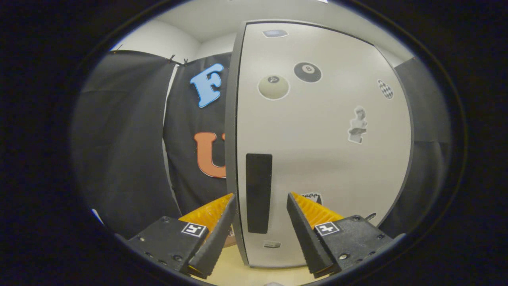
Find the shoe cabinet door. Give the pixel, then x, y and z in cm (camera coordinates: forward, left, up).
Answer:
(325,159), at (17.2, -10.2, -2.5)

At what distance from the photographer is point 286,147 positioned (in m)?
0.181

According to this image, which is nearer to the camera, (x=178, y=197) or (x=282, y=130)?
(x=282, y=130)

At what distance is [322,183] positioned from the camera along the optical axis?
172 mm

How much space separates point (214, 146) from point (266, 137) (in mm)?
623

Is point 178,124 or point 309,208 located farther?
point 178,124

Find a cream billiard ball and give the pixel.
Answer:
(273,87)

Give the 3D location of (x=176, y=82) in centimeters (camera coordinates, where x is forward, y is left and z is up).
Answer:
(73.6, 63.9, 56.1)

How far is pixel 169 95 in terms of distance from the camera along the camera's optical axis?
0.743 metres

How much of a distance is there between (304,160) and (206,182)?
2.464 ft

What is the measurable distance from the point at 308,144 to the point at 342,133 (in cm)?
6.4

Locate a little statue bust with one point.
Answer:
(358, 124)

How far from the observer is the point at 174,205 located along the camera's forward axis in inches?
28.71

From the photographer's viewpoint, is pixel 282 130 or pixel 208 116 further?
pixel 208 116

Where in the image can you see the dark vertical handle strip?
(258, 192)

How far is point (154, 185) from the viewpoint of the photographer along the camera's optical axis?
608mm

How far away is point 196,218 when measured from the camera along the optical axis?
77 millimetres

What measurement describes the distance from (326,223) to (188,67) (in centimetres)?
119.0

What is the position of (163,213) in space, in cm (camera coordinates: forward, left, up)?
(60.5, 71.1, -59.9)

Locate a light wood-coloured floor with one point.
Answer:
[238, 274]

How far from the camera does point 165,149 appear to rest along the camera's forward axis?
0.766 m

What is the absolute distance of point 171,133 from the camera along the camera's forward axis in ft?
2.494

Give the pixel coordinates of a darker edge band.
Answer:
(231,130)
